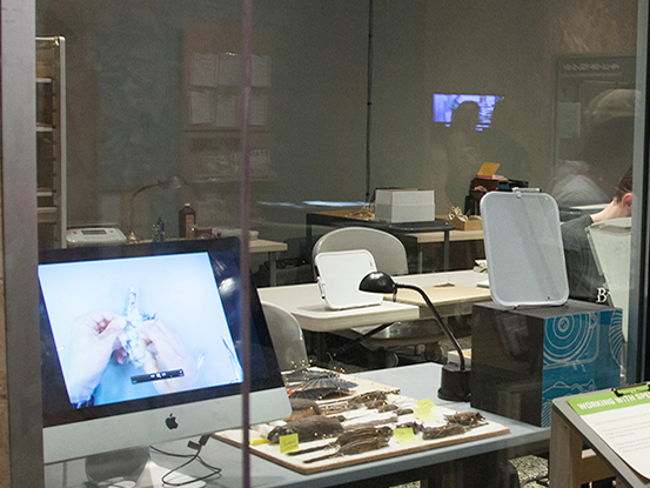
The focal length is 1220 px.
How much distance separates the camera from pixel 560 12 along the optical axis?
3.07 meters

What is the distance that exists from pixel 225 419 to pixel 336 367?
53.6 inches

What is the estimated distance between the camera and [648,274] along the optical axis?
121 inches

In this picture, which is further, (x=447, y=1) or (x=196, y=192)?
(x=447, y=1)

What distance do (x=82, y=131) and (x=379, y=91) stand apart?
1.68 meters

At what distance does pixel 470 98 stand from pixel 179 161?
5.49 feet

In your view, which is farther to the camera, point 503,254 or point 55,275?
point 503,254

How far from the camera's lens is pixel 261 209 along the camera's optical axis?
207 centimetres

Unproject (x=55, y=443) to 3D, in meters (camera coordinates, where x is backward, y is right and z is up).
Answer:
(-1.78, -0.37, -0.28)

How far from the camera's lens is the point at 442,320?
3.09 meters

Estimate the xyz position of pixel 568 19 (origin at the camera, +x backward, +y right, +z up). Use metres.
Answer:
(-3.06, 0.61, 0.57)

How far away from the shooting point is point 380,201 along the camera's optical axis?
10.7ft

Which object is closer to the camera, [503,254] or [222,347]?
[222,347]

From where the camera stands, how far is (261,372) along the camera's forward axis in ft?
7.59

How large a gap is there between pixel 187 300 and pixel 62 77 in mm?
348

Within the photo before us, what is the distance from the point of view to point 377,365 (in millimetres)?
3039

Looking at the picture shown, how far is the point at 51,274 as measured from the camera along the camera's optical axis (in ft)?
5.76

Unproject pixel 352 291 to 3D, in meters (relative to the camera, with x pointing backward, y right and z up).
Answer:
(-3.15, 0.07, -0.12)

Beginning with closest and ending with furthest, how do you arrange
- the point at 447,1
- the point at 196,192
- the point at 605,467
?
the point at 196,192
the point at 605,467
the point at 447,1

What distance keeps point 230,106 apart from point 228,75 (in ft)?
0.13

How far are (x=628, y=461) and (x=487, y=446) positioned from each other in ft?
1.62

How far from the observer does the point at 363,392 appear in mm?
2926

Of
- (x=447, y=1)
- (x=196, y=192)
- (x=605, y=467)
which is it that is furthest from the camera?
(x=447, y=1)
